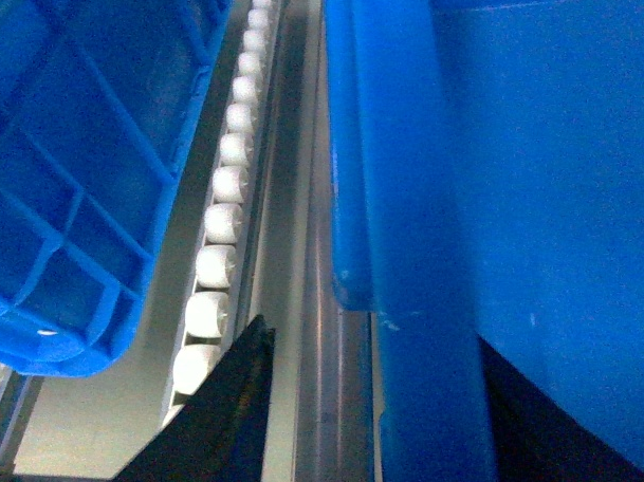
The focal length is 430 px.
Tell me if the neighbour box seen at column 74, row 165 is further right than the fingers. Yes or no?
no

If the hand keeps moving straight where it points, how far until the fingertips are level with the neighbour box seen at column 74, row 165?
Around 5.0 in forward.

